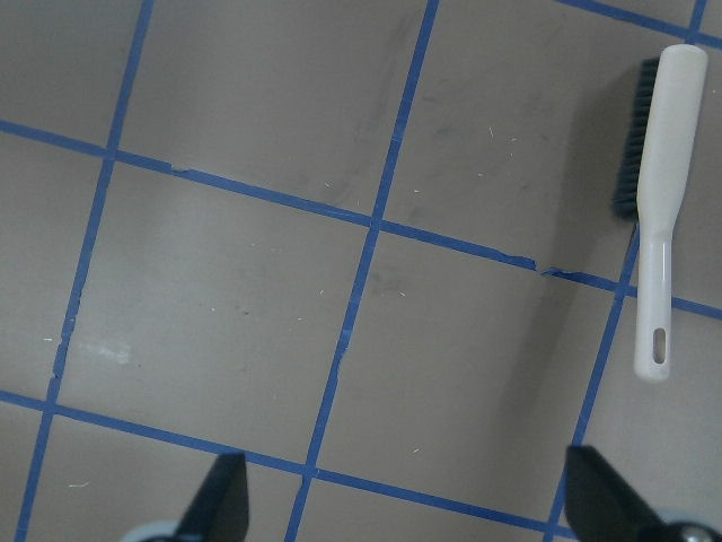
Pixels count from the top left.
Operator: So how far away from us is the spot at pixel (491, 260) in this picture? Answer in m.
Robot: about 0.480 m
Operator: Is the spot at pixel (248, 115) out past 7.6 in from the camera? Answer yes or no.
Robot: yes
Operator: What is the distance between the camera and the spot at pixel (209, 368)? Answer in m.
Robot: about 0.480 m
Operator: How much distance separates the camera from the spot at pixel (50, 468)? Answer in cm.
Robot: about 48.3 cm
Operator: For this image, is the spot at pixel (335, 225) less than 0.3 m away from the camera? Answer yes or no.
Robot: no
